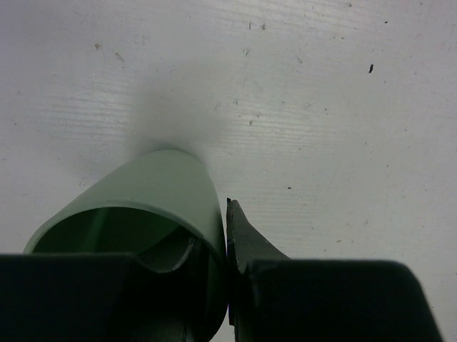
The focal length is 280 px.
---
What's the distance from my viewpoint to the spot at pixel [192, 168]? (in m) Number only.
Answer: 0.169
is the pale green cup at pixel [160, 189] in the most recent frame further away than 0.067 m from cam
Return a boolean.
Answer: True
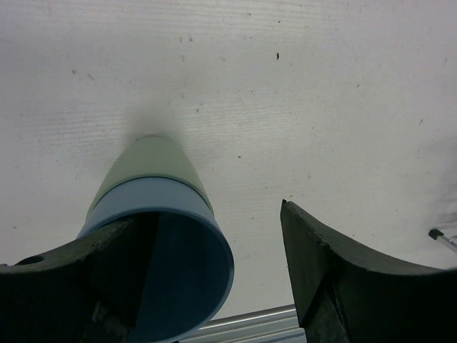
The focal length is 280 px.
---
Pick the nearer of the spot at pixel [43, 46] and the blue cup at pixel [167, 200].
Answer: blue cup at pixel [167, 200]
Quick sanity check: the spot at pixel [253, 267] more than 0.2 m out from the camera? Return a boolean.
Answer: True
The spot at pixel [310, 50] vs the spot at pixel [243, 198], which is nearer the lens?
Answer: spot at pixel [310, 50]
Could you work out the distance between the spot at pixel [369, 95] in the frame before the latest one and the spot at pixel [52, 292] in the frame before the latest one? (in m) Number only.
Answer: 0.207
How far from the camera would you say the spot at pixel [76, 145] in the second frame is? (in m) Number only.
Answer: 0.244
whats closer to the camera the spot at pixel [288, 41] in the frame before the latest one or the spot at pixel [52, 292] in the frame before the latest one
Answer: spot at pixel [52, 292] in the frame before the latest one
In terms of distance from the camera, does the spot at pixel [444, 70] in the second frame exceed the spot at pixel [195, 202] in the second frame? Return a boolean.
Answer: True
